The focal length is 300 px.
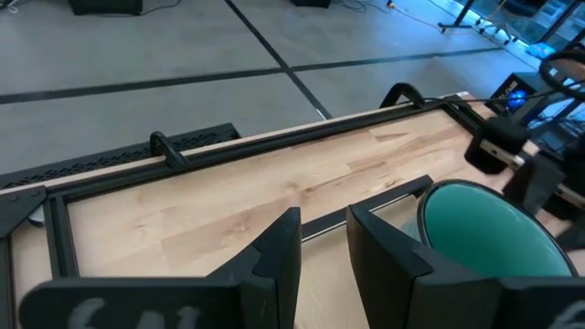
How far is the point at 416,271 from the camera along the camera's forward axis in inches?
2.37

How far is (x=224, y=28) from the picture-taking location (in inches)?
100.81

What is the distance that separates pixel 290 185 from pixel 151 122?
4.672 ft

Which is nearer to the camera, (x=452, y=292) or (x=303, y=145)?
(x=452, y=292)

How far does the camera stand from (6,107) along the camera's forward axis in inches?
57.54

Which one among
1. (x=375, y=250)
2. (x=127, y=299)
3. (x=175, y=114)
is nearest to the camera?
(x=127, y=299)

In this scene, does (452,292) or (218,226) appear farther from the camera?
(218,226)

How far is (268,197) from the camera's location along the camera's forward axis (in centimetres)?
46.8

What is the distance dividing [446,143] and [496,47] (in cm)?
456.7

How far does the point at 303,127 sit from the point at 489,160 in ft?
1.12

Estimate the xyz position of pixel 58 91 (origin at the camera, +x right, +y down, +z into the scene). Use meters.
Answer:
(-1.303, -0.417, 1.613)

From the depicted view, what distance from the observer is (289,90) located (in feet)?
7.21

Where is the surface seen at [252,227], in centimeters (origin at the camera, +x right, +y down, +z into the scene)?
(-6.2, 8.6, 42.8)

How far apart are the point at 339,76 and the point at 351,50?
1.887 ft

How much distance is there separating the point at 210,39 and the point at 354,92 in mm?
1235

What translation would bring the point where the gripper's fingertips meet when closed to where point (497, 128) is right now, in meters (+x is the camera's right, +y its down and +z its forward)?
(0.181, -0.056, 0.168)

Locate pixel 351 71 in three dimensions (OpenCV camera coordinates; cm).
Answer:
(49.6, -85.0, 262.5)

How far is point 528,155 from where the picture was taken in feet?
0.93

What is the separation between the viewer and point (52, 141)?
140.2 cm

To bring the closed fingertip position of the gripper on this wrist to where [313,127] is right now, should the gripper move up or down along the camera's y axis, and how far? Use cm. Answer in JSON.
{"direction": "up", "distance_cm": 9.9}

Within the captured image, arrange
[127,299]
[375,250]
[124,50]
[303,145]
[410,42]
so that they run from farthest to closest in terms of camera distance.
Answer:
[410,42] > [124,50] > [303,145] > [375,250] > [127,299]

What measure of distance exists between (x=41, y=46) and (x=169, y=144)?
2.08 meters

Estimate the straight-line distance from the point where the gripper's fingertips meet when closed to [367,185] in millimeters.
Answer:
452

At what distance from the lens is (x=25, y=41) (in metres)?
1.80

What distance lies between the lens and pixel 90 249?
351 millimetres

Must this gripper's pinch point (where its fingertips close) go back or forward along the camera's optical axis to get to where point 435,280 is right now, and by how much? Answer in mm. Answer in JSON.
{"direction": "back", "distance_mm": 53}

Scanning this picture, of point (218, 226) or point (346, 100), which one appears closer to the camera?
point (218, 226)
